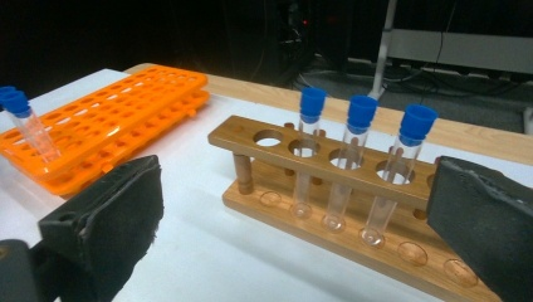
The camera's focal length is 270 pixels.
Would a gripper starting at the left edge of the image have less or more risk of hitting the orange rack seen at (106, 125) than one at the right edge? more
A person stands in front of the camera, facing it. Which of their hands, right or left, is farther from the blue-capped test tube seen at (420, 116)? right
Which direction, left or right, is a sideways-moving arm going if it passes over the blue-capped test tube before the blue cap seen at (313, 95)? left
